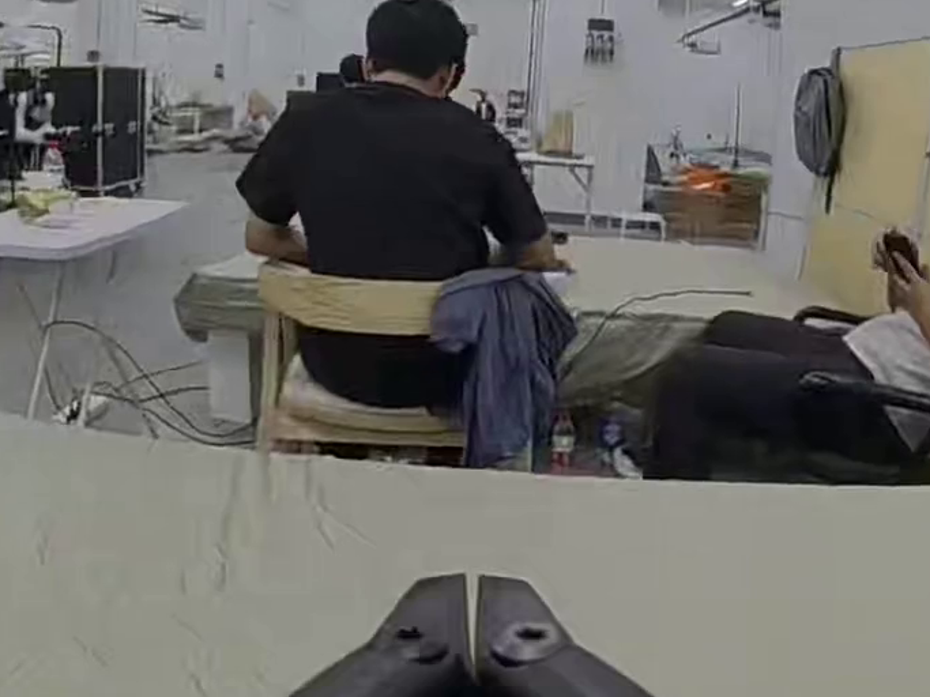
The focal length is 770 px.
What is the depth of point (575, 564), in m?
0.881
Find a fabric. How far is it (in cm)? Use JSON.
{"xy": [398, 181], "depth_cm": 133.4}
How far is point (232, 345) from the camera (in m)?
2.285
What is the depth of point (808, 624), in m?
0.759
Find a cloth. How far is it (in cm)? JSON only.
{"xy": [499, 319], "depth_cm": 134.2}
